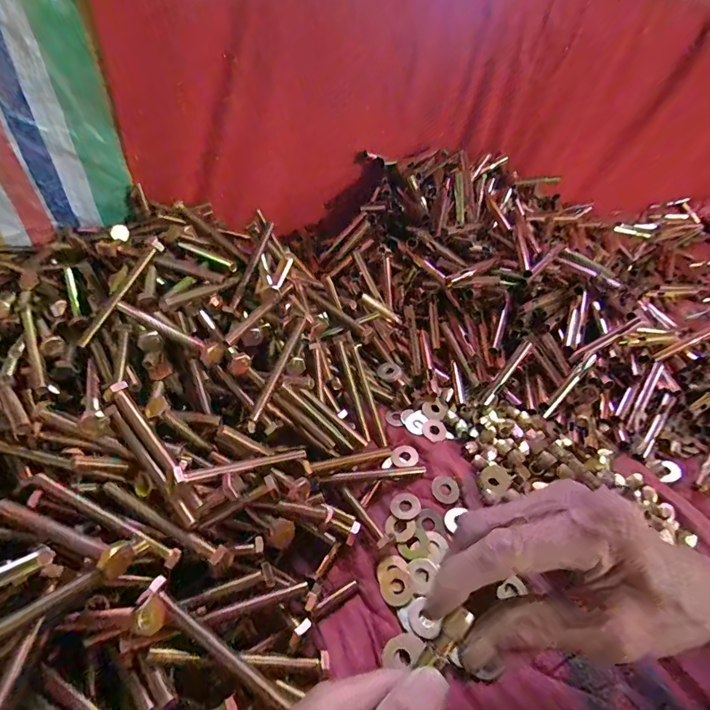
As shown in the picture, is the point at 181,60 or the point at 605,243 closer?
the point at 181,60

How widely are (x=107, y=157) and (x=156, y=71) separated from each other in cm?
10.1

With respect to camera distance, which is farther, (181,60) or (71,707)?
(181,60)

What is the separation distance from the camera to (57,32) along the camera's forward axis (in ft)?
1.161

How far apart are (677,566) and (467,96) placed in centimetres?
52.7

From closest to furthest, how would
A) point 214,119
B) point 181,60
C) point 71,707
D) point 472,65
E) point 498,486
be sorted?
1. point 71,707
2. point 498,486
3. point 181,60
4. point 214,119
5. point 472,65

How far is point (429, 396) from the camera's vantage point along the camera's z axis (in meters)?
0.424

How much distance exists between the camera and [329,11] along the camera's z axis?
41.3 cm

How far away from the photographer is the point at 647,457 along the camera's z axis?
39.4 centimetres

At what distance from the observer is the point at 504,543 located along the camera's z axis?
184mm

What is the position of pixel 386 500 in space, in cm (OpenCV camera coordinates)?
(2.6, 12.2, 34.7)

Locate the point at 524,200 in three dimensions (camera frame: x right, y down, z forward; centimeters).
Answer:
(23.3, -21.3, 57.0)

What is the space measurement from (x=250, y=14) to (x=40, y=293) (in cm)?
33.7

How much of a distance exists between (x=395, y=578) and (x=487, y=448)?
146mm

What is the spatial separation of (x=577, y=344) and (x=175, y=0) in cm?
50.5

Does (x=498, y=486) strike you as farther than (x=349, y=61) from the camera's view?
No

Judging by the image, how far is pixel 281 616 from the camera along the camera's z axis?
0.261m

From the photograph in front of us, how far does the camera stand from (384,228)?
1.619ft

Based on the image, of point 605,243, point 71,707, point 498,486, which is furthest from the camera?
point 605,243

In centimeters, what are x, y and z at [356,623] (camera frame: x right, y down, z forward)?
(0.1, 18.0, 27.8)

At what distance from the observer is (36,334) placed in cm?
34.5

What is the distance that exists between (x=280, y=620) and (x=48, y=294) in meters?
0.375

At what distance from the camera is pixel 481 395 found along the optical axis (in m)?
0.424
